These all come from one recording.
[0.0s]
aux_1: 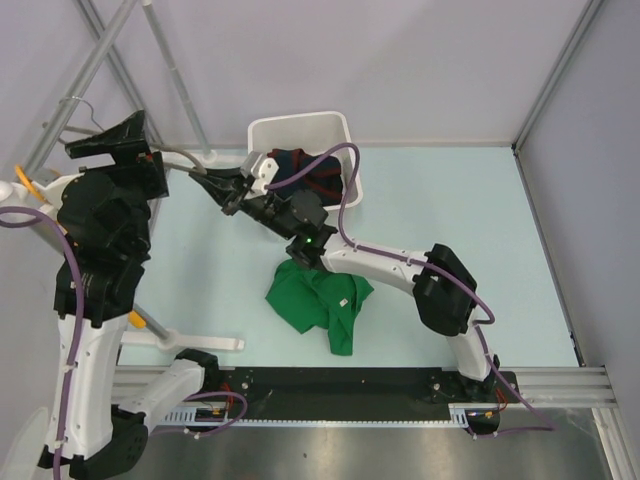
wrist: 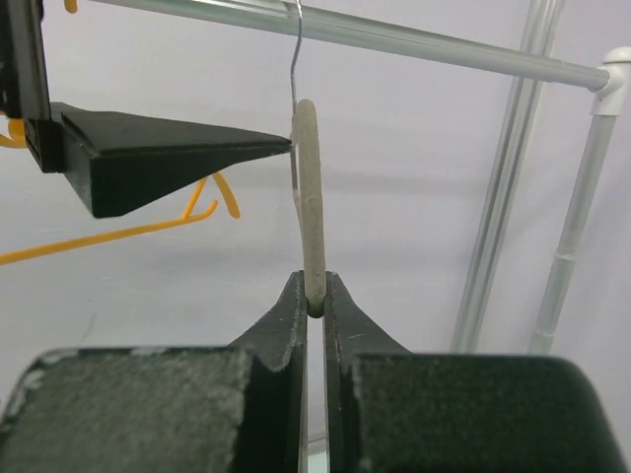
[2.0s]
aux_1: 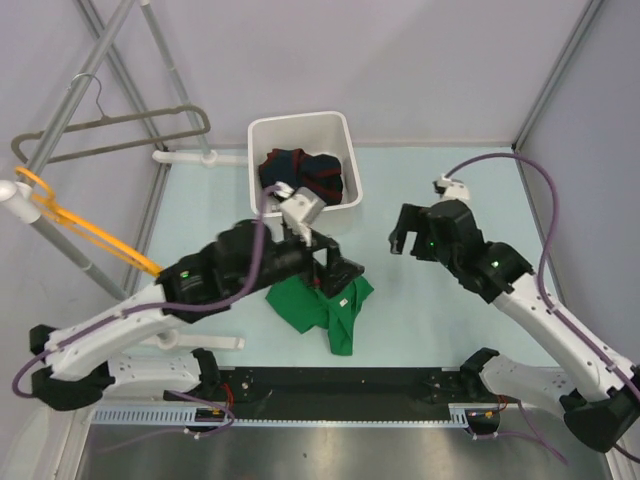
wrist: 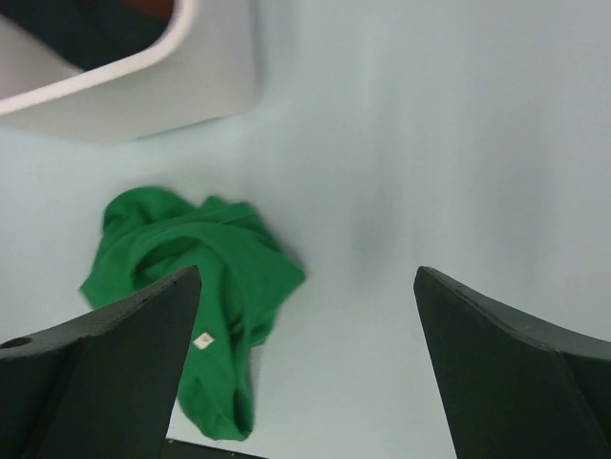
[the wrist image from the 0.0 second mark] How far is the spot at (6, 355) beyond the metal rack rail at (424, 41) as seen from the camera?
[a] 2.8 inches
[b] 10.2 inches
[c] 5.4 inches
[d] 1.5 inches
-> c
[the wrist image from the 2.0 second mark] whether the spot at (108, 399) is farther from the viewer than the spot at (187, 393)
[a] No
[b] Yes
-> a
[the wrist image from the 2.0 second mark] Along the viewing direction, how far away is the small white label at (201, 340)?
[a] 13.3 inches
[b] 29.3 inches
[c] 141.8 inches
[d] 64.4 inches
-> a
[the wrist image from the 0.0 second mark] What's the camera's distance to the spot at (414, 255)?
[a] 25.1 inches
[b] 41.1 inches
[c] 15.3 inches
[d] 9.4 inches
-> a
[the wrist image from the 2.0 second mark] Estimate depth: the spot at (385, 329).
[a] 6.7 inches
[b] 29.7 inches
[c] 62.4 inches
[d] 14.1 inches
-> d
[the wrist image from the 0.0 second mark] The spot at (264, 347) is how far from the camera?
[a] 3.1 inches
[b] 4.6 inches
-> a
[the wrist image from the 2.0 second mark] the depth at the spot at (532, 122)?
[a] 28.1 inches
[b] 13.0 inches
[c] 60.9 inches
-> b
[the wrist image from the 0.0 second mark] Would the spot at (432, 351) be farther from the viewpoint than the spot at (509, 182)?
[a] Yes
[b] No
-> a
